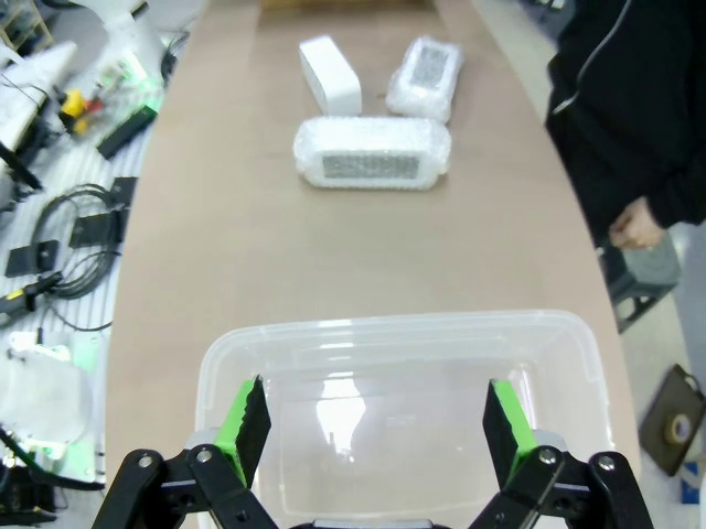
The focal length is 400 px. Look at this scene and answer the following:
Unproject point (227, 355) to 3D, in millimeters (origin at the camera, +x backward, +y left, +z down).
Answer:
(-302, 100, 65)

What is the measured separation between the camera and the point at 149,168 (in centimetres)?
51.2

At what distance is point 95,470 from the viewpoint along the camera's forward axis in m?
0.456

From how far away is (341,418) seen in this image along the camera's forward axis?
1.222 feet

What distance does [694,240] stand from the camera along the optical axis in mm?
1500

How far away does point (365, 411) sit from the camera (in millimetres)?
375

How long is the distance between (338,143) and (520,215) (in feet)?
0.784

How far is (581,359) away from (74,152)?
100.7cm

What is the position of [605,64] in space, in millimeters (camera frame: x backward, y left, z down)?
(-479, -393, -327)

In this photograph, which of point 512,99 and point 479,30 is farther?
point 479,30

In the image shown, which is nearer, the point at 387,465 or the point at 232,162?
the point at 387,465

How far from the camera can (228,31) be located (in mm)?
661

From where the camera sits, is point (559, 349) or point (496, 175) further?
point (496, 175)

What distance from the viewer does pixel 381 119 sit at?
1.412ft

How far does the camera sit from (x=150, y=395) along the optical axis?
1.245 ft

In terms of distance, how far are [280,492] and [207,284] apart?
0.237 meters

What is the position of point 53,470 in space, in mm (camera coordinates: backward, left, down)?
(-447, 475, 312)

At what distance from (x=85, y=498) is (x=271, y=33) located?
4.692ft

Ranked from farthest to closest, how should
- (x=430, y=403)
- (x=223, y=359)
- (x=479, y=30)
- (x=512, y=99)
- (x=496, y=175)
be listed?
(x=479, y=30) > (x=512, y=99) > (x=496, y=175) > (x=430, y=403) > (x=223, y=359)

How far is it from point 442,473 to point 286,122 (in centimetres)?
48.4

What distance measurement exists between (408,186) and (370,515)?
0.367m

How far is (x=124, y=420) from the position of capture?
36.6 centimetres

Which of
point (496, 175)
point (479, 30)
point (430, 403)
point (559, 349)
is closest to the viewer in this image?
point (559, 349)
